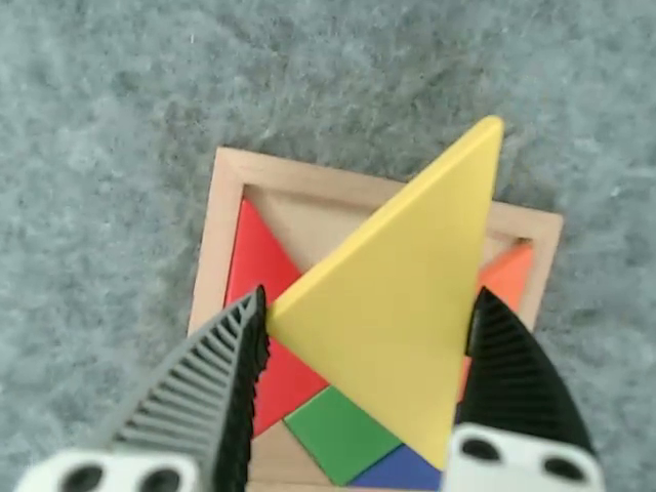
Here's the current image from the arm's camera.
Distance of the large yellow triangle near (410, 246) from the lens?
Approx. 10.0 cm.
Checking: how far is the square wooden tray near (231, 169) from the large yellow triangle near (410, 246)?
Approx. 6.8 cm.
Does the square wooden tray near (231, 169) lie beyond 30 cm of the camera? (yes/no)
No.
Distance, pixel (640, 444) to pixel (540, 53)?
Approx. 16.8 cm.
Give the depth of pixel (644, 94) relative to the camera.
Approx. 17.0 cm.
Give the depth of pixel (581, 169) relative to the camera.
Approx. 17.1 cm.
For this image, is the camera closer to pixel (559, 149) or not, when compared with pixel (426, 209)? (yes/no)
No.
